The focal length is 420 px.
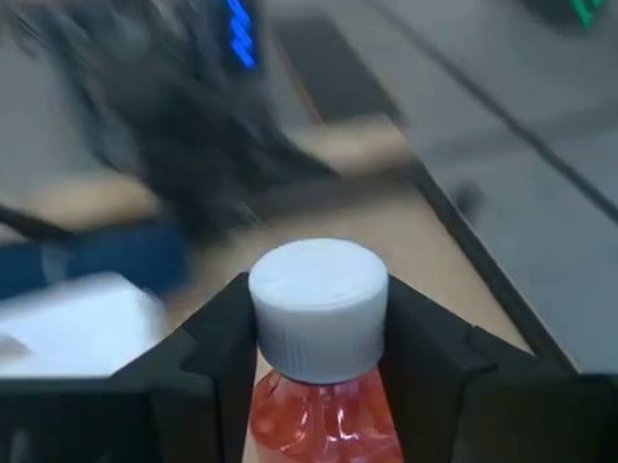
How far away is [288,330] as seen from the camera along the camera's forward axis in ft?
0.28

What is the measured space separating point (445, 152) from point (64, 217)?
5.961 ft

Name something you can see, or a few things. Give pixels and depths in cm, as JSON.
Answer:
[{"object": "tiny red bottle", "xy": [315, 412], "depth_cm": 9.2}, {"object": "white cap", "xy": [316, 306], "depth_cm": 8.3}]

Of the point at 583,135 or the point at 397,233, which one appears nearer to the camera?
the point at 397,233

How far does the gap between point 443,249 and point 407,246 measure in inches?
1.92

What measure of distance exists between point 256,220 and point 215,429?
1.926 ft

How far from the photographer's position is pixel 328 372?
0.284 ft

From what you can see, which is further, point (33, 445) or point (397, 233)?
point (397, 233)

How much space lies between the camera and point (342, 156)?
75.4cm

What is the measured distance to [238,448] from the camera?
84 millimetres

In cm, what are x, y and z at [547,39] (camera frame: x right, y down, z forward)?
(154.4, -125.2, 290.5)

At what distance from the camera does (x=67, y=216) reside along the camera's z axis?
0.64 meters

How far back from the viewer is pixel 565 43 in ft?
9.40

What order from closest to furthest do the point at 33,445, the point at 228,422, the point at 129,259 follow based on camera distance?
the point at 33,445
the point at 228,422
the point at 129,259

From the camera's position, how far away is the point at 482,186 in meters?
1.95

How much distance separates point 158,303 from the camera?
55.2 centimetres

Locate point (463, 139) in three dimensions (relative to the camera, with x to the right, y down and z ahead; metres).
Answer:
(0.757, -0.453, 2.166)

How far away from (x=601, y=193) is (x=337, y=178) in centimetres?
175.2
